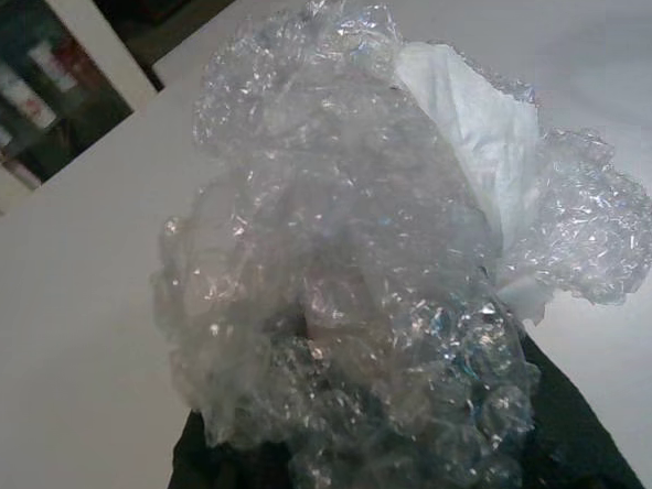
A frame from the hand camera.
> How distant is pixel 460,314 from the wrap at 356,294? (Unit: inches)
About 0.6 inches, straight-line.
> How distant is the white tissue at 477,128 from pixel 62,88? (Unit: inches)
About 37.8 inches, straight-line.
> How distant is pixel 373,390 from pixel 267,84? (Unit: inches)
About 2.3 inches, straight-line.
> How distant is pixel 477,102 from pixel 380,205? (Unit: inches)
About 1.3 inches, straight-line.
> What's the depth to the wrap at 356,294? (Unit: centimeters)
That's 6.5 centimeters.
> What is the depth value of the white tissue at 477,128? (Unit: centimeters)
Estimated at 8.5 centimeters.
